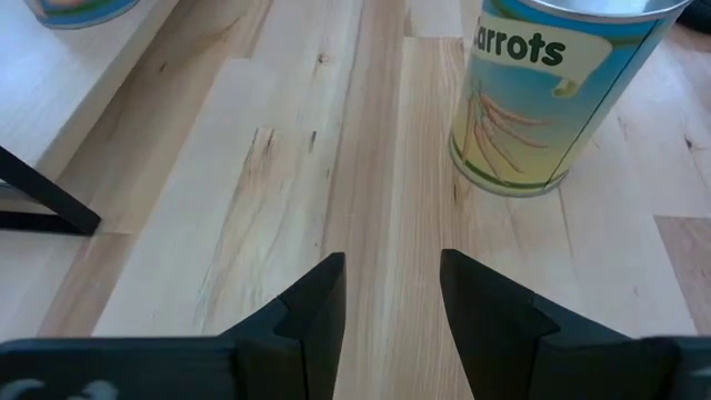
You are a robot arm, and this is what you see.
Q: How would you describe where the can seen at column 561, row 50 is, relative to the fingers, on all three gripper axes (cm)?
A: right by 5.9 centimetres / up by 6.3 centimetres / forward by 3.6 centimetres
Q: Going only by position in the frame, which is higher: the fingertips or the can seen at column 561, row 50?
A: the can seen at column 561, row 50
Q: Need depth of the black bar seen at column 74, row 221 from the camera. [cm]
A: 18.0 centimetres
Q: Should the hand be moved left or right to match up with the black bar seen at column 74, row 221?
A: left
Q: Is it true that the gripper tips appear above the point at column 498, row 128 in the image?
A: no
